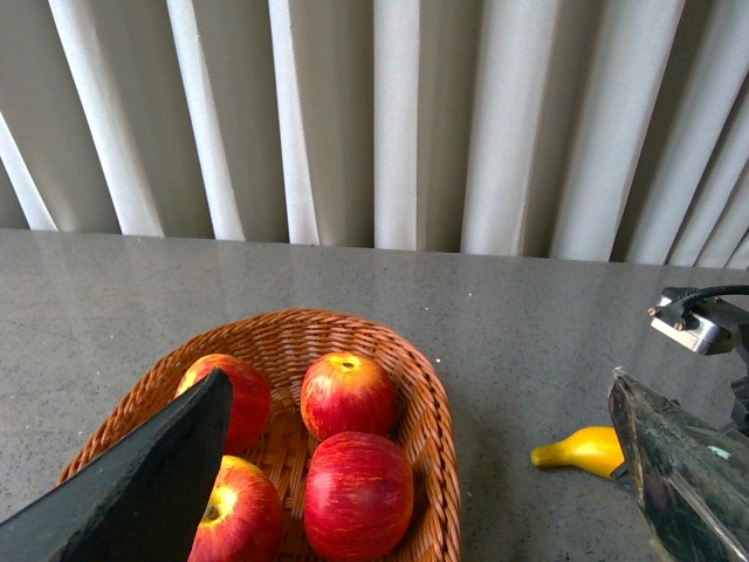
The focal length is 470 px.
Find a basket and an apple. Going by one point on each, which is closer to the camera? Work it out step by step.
Basket: at (284, 340), depth ≈ 43.1 cm
Apple: at (359, 477), depth ≈ 25.7 cm
Comparison: 25.7 < 43.1
Closer to the camera: apple
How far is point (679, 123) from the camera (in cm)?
57.4
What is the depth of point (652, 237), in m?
0.65
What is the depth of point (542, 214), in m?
0.68
